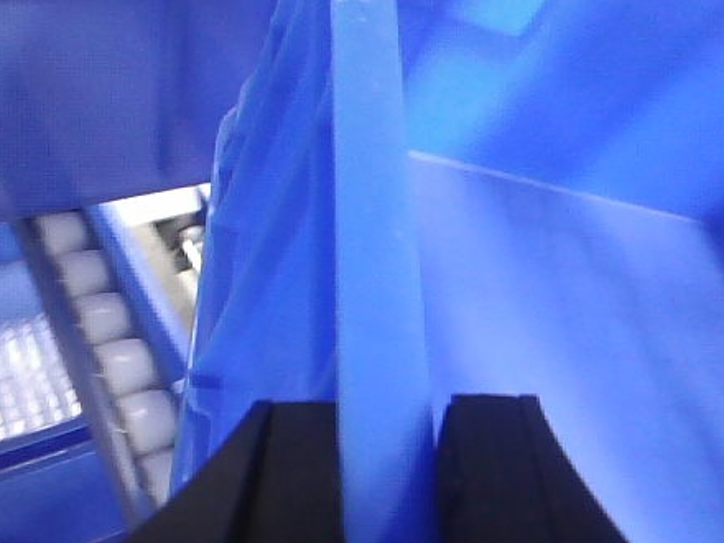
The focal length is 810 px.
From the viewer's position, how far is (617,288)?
14.82 inches

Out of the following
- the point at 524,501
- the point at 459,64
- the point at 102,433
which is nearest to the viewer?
the point at 524,501

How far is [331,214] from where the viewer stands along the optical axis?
138 mm

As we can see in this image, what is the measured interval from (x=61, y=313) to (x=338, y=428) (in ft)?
1.389

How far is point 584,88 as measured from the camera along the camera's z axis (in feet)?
1.125

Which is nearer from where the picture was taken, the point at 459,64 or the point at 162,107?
the point at 459,64

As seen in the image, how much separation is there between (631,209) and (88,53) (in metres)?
0.290

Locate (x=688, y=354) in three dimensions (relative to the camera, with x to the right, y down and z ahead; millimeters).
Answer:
(147, 37, 369)

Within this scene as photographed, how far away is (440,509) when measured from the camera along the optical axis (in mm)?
95

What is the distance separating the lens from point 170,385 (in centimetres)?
45.7

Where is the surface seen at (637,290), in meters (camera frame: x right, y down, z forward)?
(0.129, 0.009, 0.380)

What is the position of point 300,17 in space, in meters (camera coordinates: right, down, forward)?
(-0.018, -0.075, 0.235)

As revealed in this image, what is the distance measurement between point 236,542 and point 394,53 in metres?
0.075

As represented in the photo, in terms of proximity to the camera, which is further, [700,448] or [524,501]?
[700,448]

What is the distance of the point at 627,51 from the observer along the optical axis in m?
0.326

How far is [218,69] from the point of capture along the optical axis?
0.461 meters

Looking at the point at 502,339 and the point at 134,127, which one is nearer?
the point at 502,339

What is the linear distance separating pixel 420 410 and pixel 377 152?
0.116ft

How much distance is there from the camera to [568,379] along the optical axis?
1.093ft

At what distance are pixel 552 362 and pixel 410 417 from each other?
0.240 meters

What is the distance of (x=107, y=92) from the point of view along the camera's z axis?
0.444 meters

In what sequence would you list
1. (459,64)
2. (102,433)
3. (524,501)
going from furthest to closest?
(102,433), (459,64), (524,501)

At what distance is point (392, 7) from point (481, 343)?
214 millimetres
